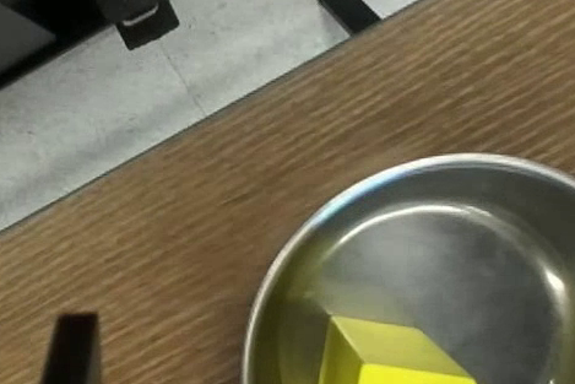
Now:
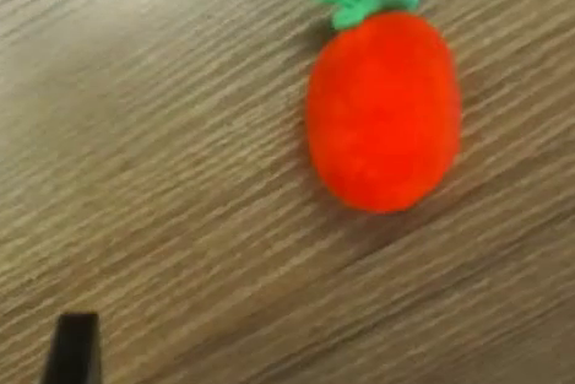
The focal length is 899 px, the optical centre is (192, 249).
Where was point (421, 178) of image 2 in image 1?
out of view
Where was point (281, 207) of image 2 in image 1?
out of view
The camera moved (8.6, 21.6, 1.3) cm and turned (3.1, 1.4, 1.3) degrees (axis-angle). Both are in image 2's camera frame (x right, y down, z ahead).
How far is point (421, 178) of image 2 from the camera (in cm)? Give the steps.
Match in image 1: out of view, so can't triangulate
Depth ≈ 25.3 cm
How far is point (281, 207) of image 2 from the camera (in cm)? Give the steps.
Match in image 1: out of view, so can't triangulate
Depth ≈ 28.8 cm
